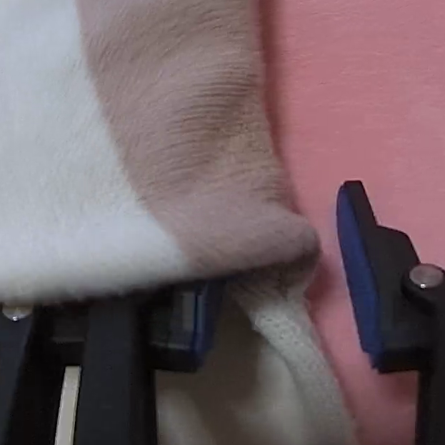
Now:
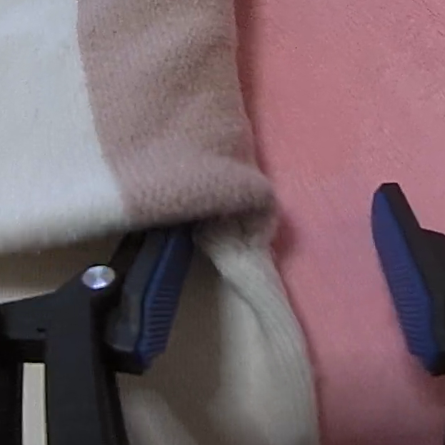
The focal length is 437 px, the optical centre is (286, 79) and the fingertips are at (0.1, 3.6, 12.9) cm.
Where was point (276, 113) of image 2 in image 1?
[304, 152]
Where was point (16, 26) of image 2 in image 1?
[21, 63]
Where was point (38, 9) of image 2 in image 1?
[44, 45]
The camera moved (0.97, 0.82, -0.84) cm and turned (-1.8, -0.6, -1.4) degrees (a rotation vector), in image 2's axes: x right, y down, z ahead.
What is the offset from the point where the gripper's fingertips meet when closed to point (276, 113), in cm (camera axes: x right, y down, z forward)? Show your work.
In image 1: (304, 152)
Lens distortion: small
Corrected for the turn = (304, 152) rotated by (1.8, 0.6, 1.4) degrees = (307, 138)
Shift in x = 307 - 276 = 31 px
Pixels from centre = 307 - 286 = 21 px
Depth = (focal length * move right - pixels from centre * move ahead) / shift = (437 * 0.97 - 21 * (-0.84)) / 31 = (423.89 - (-17.64)) / 31 = 441.53 / 31 = 14.2 cm
Right of the camera = (x - centre x) * depth / focal length = (276 - 286) * 14.2 / 437 = -0.3 cm
Down from the camera = (y - centre y) * depth / focal length = (113 - 79) * 14.2 / 437 = 1.1 cm
From the fingertips = (right, down, depth) - fingertips = (-0.3, 1.1, 14.2) - (0.1, 3.6, 12.9) = (-0.4, -2.5, 1.3) cm
Would closing now pinch that exact spot? no
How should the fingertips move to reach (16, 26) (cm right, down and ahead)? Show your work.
In image 1: (21, 63)
Lens distortion: too large to triangulate
Depth ~ 13.7 cm
Right of the camera ~ -9.9 cm
Down from the camera ~ -2.0 cm
From the fingertips = (right, down, depth) - fingertips = (-9.9, -2.0, 13.7) - (0.1, 3.6, 12.9) = (-10.0, -5.6, 0.8) cm
Would closing now pinch that exact spot? no
